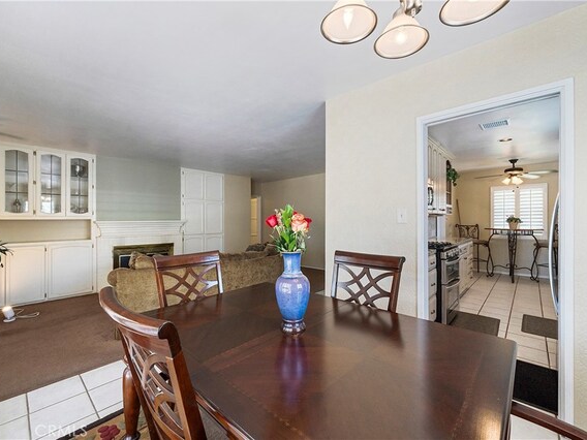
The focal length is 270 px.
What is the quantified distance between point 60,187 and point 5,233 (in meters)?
1.02

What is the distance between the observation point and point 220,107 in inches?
112

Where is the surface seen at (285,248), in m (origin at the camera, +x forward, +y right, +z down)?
(1.20, -0.04, 0.13)

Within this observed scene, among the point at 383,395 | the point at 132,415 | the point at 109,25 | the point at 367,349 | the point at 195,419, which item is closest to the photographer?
the point at 195,419

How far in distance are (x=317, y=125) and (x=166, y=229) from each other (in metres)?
3.92

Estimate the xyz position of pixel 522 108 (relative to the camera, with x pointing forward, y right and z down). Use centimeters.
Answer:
(303, 244, -119)

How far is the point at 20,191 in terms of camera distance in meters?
3.93

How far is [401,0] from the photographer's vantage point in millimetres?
1108

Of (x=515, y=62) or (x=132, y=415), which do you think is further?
(x=515, y=62)

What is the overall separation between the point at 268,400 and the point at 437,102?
88.6 inches

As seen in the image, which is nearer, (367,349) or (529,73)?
(367,349)

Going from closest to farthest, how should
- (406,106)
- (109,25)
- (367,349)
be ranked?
(367,349) → (109,25) → (406,106)

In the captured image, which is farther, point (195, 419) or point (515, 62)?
point (515, 62)

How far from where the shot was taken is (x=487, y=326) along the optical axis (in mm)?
3233

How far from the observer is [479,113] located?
1.95 metres

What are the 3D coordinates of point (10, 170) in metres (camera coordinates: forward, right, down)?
(3.85, -4.21, -0.73)

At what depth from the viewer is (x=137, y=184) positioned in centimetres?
526

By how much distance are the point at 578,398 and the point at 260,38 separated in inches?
111

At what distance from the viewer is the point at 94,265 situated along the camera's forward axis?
4.57 metres

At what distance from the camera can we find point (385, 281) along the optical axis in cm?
237

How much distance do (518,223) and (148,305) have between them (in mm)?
7067

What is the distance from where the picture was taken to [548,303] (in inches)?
161

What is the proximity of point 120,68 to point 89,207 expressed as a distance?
351cm
